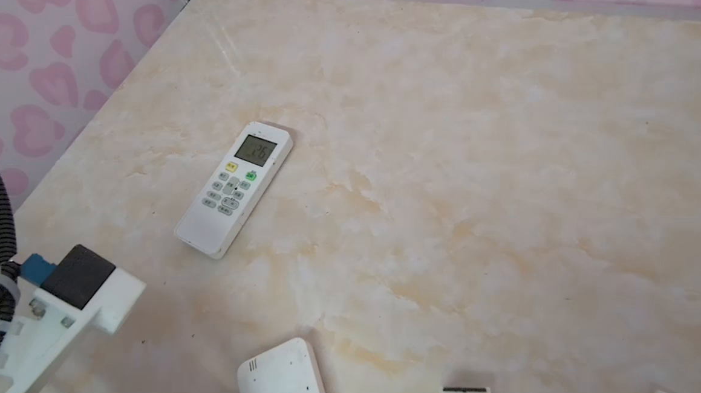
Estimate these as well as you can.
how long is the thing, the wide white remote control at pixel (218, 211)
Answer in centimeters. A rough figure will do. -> 13 centimeters, roughly.
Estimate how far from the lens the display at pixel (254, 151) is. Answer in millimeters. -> The camera is 390 millimeters from the display at pixel (254, 151).
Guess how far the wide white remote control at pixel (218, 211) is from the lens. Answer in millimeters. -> I'd estimate 366 millimeters.
